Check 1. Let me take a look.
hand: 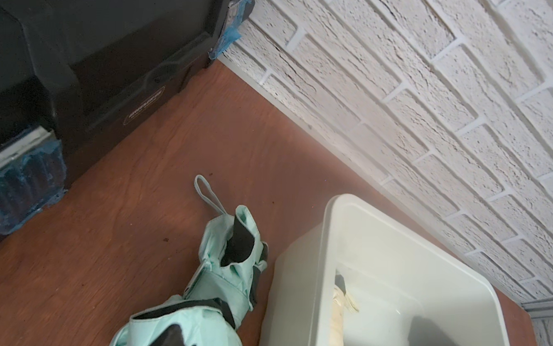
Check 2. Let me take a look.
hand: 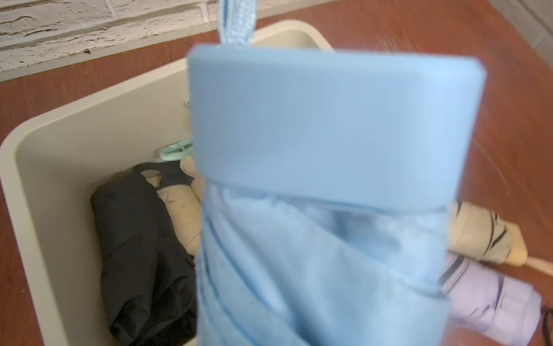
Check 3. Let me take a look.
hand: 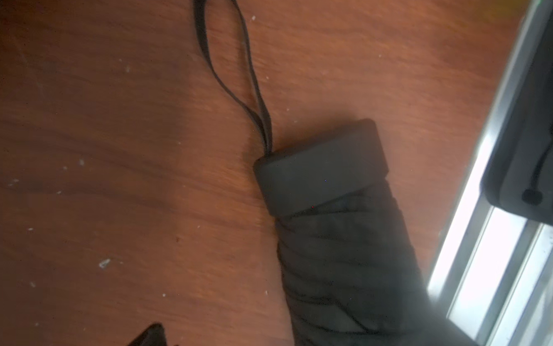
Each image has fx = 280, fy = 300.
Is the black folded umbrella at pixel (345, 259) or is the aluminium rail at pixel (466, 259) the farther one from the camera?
the aluminium rail
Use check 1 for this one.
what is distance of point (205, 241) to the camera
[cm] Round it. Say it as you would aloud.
thirty-one centimetres
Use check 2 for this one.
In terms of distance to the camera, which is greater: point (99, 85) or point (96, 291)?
point (99, 85)
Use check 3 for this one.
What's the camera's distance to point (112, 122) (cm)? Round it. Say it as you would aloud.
thirteen centimetres
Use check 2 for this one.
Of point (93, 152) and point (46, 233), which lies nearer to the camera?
point (46, 233)
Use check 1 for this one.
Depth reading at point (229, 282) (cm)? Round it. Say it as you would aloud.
twenty-eight centimetres
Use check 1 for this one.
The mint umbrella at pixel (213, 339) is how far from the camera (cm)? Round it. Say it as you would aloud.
twenty-two centimetres
